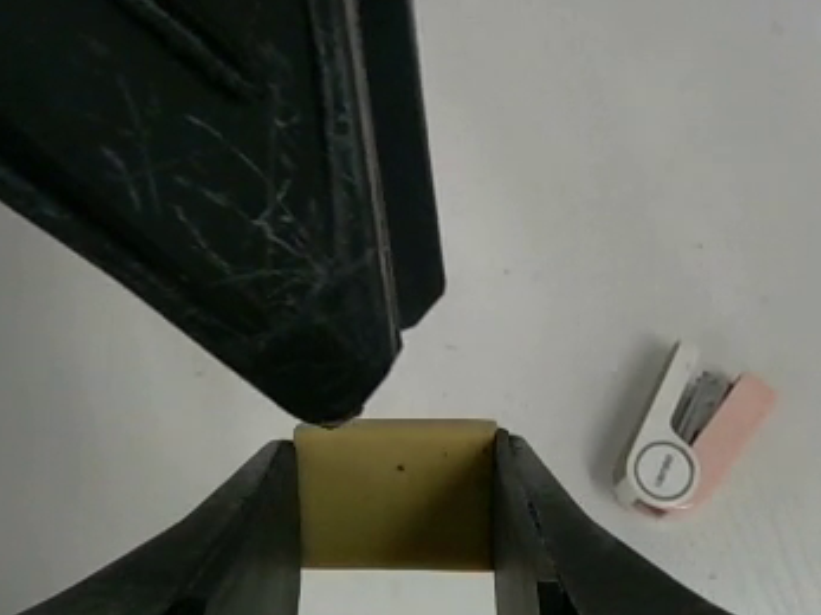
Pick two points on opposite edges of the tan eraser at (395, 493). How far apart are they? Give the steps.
Real span ~ 2.4 cm
Endpoints: (395, 419), (395, 568)
Apparent span = 568 - 419 = 149 px
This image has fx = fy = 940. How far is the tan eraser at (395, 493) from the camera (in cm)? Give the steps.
Depth = focal length * real span / apparent span = 940 * 2.4 / 149 = 15.1 cm
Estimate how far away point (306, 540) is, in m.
0.144
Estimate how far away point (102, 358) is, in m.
0.372
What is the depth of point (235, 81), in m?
0.094
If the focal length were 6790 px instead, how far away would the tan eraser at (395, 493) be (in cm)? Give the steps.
Depth = focal length * real span / apparent span = 6790 * 2.4 / 149 = 109.4 cm
